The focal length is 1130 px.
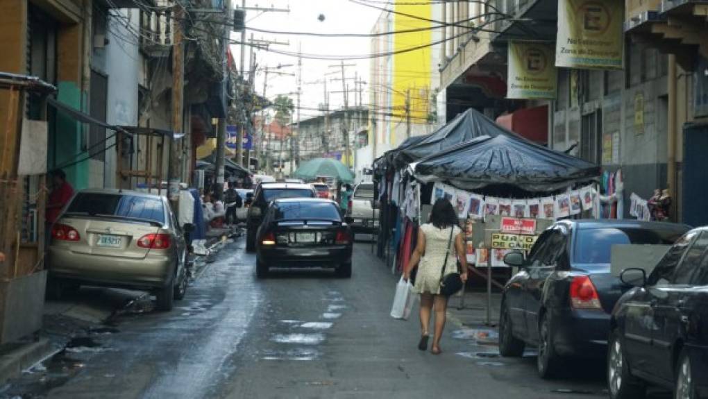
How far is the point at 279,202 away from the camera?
23.9 metres

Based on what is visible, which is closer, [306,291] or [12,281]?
[12,281]

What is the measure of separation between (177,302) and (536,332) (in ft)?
27.9

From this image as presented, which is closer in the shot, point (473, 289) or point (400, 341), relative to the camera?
point (400, 341)

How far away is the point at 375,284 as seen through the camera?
72.0ft

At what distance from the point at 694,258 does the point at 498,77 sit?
28053 millimetres

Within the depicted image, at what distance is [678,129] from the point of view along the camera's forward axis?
66.8ft

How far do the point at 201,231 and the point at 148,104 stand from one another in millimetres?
5606

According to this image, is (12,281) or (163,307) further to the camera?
(163,307)

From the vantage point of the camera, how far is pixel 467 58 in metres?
34.8

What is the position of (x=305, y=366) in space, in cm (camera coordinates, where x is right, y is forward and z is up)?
(-49, 1125, -167)

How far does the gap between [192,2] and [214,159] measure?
32.7 metres

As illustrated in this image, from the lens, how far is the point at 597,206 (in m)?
21.1

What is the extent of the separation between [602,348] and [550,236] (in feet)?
7.18

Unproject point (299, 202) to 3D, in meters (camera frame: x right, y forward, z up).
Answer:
(-1.16, 23.94, -0.06)

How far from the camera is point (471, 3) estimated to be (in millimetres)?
37469

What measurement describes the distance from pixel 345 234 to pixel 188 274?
3.27 meters

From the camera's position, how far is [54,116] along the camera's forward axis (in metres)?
21.9

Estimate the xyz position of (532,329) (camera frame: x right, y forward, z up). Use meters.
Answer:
(1.78, 11.21, -1.29)

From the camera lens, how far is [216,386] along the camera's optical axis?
32.9 ft

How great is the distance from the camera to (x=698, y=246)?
26.3 feet

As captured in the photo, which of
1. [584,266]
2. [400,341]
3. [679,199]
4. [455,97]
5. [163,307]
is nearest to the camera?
[584,266]

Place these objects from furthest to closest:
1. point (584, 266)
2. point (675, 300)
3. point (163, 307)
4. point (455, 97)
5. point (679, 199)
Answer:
point (455, 97) → point (679, 199) → point (163, 307) → point (584, 266) → point (675, 300)
